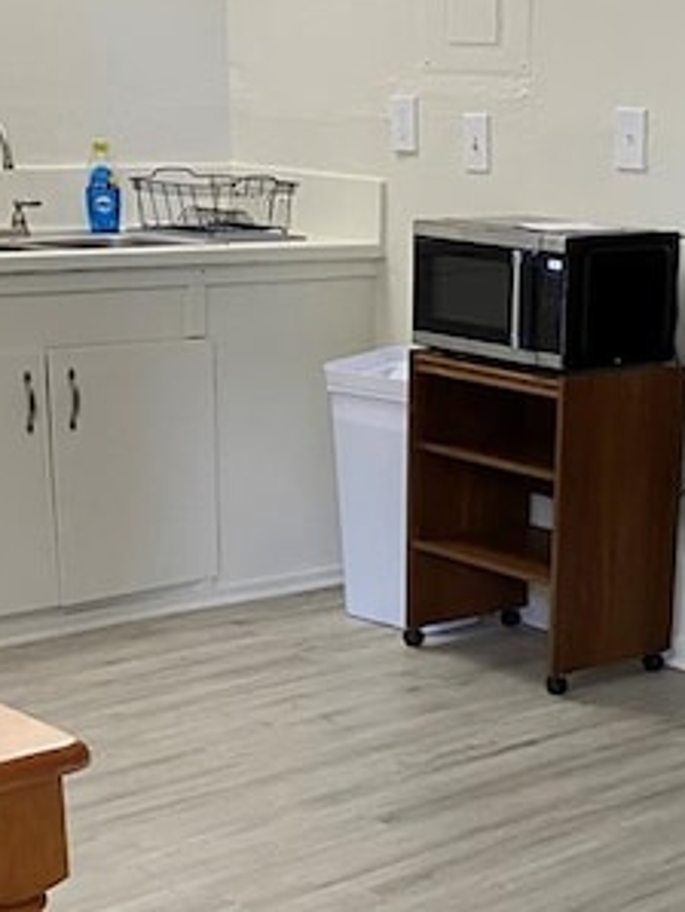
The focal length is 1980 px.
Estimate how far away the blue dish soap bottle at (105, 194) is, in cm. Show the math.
Endpoints: (103, 141), (103, 236)
True size ≈ 25.1 cm
Size in pixels = 236 - 141 = 95 px
Depth = focal length · true size / size in pixels = 1980 · 25.1 / 95 = 523.1 cm
